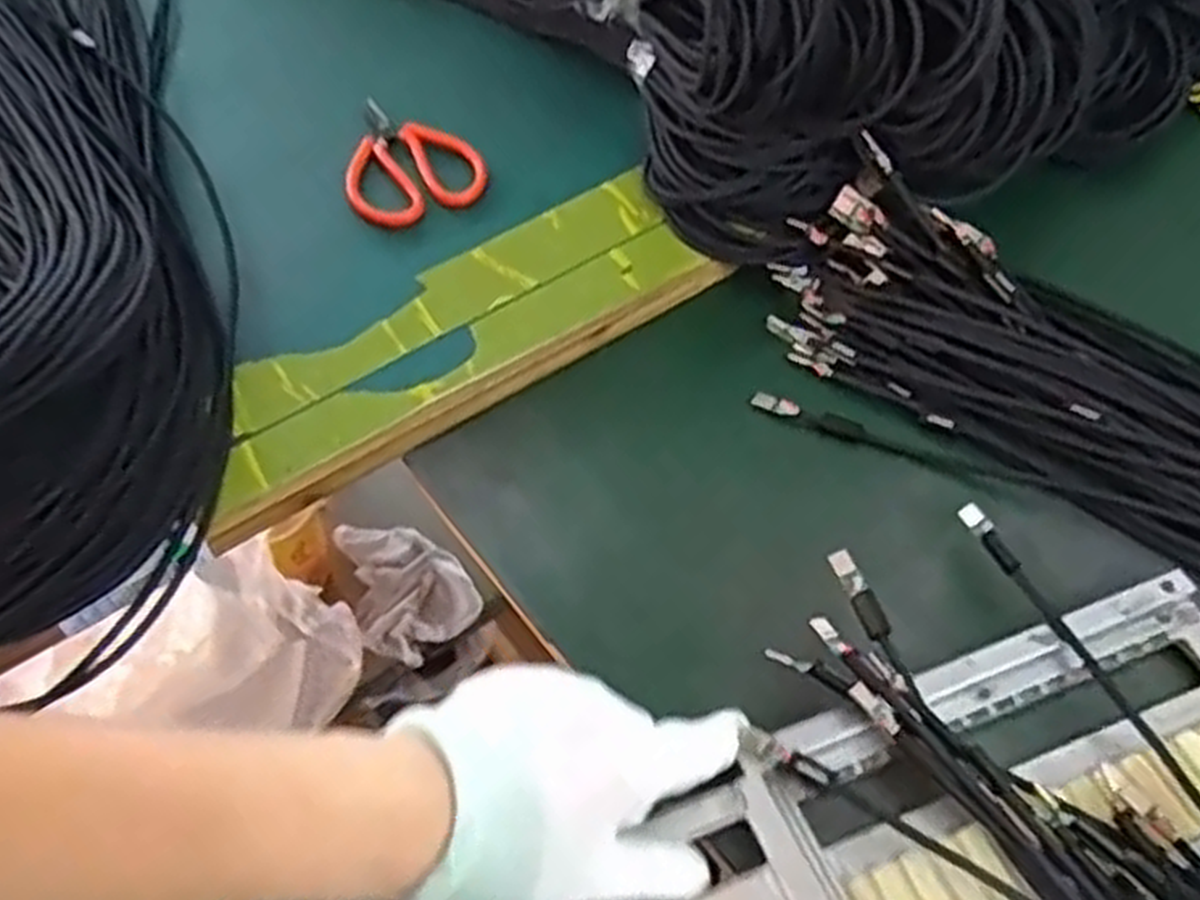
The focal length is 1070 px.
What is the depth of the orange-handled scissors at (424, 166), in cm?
61.1
